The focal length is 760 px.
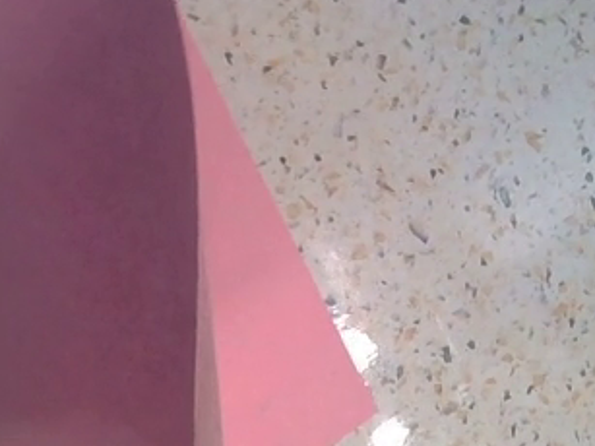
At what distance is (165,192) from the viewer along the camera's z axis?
0.507ft

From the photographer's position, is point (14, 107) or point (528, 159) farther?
point (528, 159)

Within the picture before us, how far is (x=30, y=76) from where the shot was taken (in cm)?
14.2

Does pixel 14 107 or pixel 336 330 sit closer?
pixel 14 107

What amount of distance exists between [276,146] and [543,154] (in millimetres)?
74

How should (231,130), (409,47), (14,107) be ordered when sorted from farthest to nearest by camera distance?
1. (409,47)
2. (231,130)
3. (14,107)

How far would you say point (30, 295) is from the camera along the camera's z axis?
14.1cm

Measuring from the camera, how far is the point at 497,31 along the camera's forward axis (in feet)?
0.639

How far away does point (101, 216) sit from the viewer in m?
0.148

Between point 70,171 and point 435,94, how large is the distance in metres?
0.089

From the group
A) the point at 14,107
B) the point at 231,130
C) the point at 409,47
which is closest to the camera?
the point at 14,107

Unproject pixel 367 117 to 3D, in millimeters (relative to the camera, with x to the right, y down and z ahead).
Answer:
(15, -24, 177)

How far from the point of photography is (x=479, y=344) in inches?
7.49

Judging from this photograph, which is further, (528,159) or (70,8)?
(528,159)

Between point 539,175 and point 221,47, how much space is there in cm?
8.9

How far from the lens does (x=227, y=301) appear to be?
0.526ft

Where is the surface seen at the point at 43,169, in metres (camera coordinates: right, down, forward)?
(-0.050, -0.011, 0.143)

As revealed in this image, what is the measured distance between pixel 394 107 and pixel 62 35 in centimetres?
7.7

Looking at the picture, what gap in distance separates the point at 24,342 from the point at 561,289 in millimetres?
134

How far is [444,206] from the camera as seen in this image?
7.34 inches

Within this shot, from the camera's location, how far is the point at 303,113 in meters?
0.170

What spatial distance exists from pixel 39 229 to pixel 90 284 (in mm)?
15

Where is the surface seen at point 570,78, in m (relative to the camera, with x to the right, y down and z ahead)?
(0.069, -0.037, 0.205)
